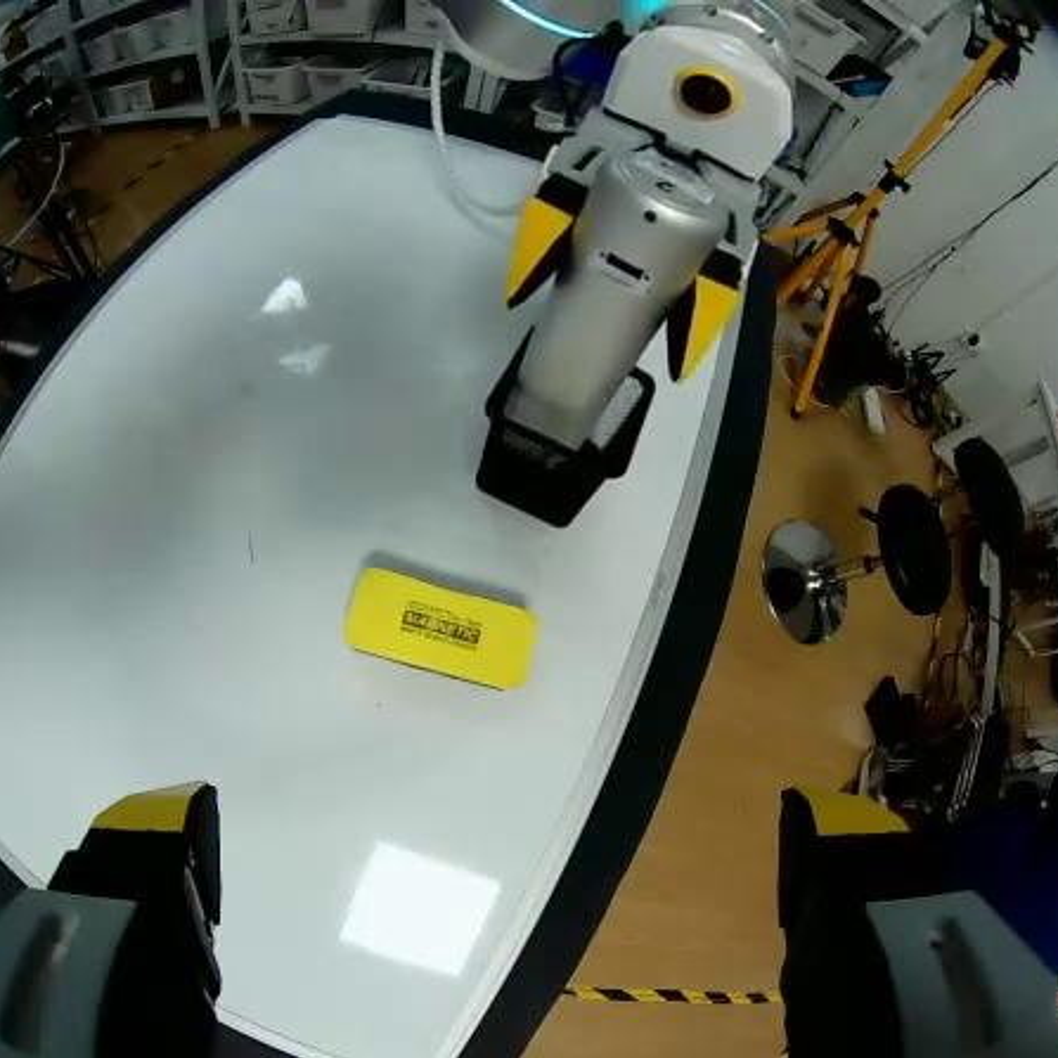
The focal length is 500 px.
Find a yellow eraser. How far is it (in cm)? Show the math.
Position in the image: (410, 621)
Opposite edges: (351, 603), (531, 655)
Size in pixels = sqrt((531 - 351)^2 + (655 - 603)^2) = 187 px
True size: about 10.9 cm
Distance from the camera = focal length * true size / size in pixels = 500 * 10.9 / 187 = 29.1 cm
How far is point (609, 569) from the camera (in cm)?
34.1
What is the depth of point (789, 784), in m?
1.168
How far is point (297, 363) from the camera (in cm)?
33.5
